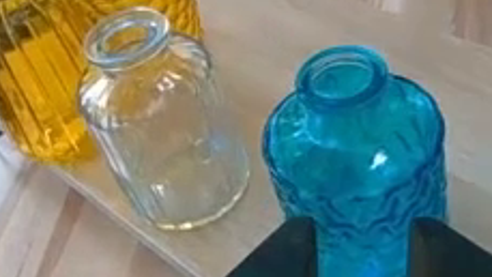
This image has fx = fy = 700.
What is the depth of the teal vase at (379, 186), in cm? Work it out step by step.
Physical span: about 5.9 cm
Edge pixels: (273, 186), (445, 186)
Span in the image = 445 - 273 = 172 px
Distance = focal length * physical span / span in the image = 700 * 5.9 / 172 = 24.0 cm
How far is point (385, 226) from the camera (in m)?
0.235
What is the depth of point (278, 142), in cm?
23.7
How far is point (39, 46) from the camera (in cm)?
33.6
